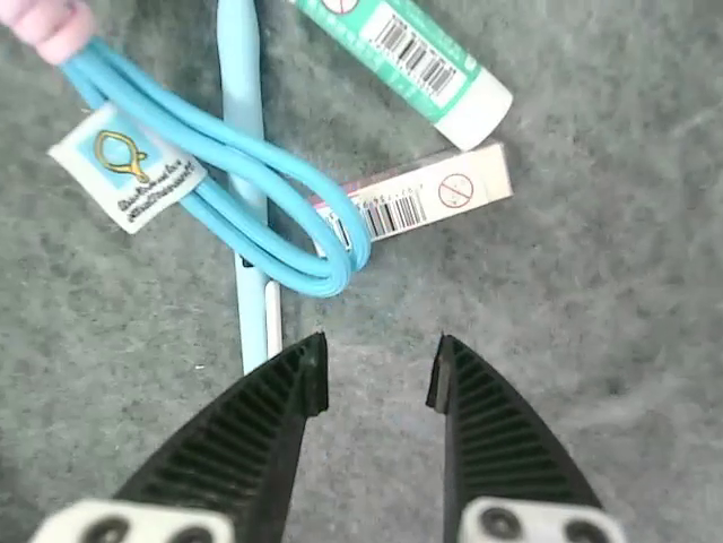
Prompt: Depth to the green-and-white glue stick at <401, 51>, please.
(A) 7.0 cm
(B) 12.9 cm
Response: B

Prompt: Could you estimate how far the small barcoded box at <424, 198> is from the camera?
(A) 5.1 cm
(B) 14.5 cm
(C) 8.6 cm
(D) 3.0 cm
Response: B

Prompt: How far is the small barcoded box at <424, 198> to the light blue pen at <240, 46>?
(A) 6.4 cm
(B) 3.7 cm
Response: A

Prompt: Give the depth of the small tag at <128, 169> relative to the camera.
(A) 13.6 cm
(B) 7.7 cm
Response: A

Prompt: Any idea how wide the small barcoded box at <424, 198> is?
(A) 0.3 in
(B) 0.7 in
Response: B

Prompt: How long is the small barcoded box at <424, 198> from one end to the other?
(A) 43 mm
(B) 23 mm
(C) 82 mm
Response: A

